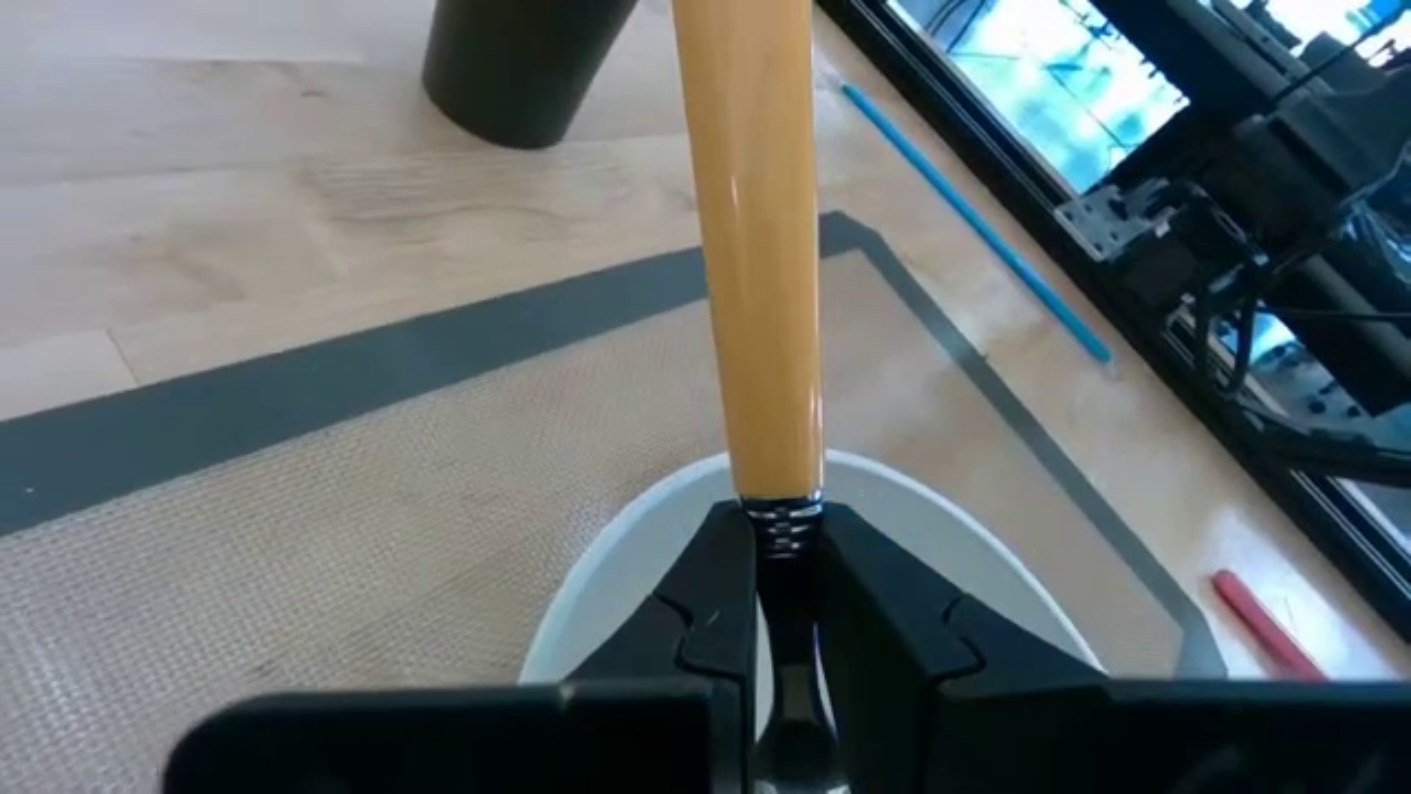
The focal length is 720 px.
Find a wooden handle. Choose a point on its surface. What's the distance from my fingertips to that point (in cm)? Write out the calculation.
Where the fingertips would meet: at (777, 529), depth ≈ 11.0 cm
Wooden handle: at (741, 36), depth ≈ 8.6 cm
Forward = object depth - fingertip depth = 8.6 - 11.0 = -2.4 cm
Right of the fingertips ≈ -0.6 cm
Down from the fingertips ≈ -6.3 cm
Distance = √(forward² + right² + down²) = √((-2.4)² + (-0.6)² + (-6.3)²) = 6.8 cm
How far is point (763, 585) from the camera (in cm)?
9.2
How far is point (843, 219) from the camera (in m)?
0.391
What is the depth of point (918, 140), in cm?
52.3
